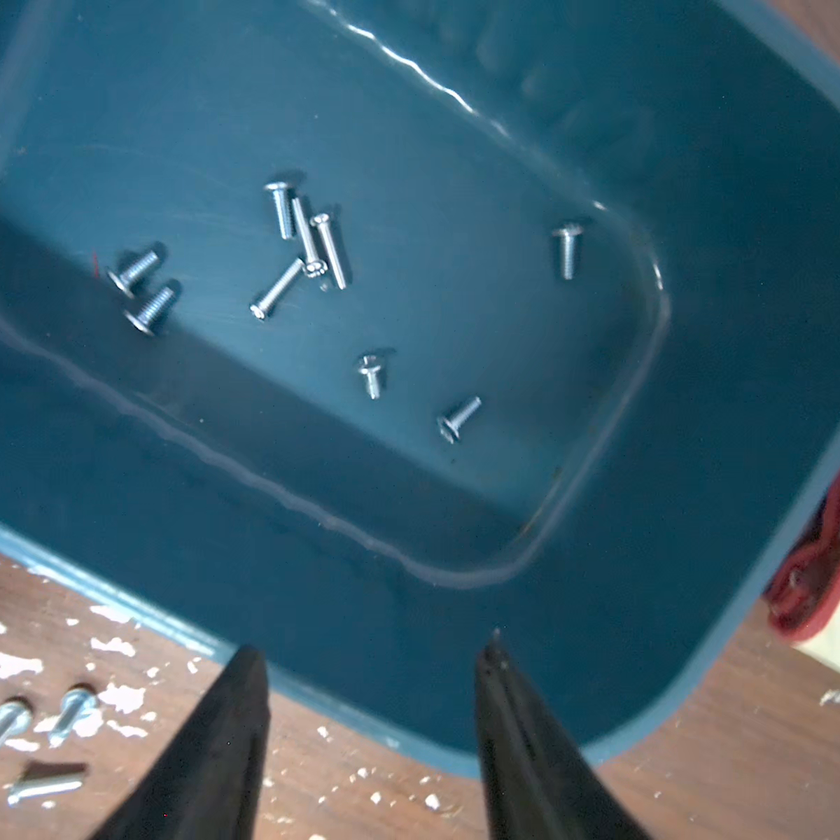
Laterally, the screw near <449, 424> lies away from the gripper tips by 2.8 centimetres right.
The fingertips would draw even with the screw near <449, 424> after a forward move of 8.2 centimetres.
